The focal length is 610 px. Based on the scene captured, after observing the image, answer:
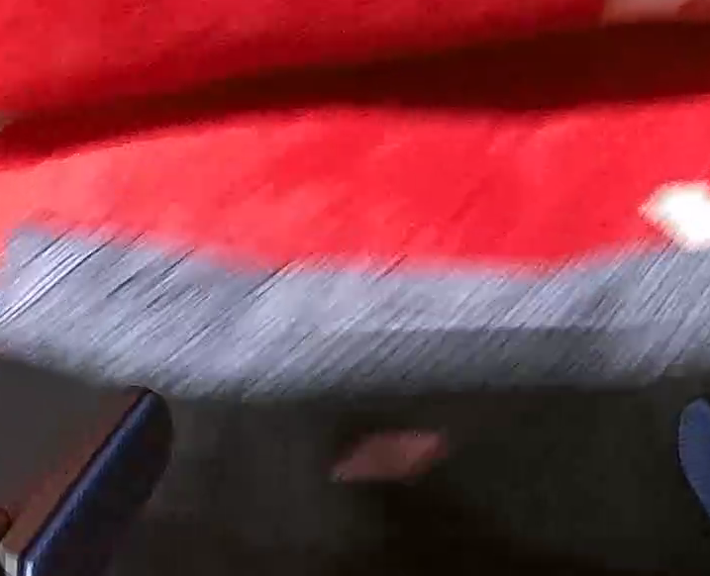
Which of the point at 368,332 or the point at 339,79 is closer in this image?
the point at 368,332

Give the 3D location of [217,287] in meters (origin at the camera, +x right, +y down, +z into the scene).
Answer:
(-0.039, 0.000, 0.170)

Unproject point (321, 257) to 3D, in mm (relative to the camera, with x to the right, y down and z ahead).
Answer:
(-11, -10, 196)

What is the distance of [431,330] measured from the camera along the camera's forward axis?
0.155 m

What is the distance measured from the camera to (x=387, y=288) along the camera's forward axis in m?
0.160

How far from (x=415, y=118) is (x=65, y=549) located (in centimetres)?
17.0

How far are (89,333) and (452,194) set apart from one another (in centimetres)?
12.2

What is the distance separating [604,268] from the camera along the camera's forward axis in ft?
0.489

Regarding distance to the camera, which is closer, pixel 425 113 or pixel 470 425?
pixel 470 425

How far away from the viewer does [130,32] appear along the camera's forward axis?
0.549 feet

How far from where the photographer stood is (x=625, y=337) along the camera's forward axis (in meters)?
0.144

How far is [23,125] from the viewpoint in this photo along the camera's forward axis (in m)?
0.265

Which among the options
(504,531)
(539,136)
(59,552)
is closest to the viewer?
(59,552)

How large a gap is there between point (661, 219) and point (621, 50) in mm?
62

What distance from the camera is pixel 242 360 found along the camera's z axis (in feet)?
0.536

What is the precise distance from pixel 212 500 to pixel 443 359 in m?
0.073

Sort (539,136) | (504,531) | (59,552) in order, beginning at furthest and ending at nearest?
(539,136)
(504,531)
(59,552)

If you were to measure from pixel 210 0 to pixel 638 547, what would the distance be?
183mm

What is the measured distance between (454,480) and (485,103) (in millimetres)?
124

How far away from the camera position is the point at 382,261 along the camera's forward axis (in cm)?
19.1

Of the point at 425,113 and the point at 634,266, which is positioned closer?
the point at 634,266

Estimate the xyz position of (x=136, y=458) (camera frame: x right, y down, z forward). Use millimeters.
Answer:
(-40, 32, 104)

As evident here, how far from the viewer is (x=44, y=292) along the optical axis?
18.2cm
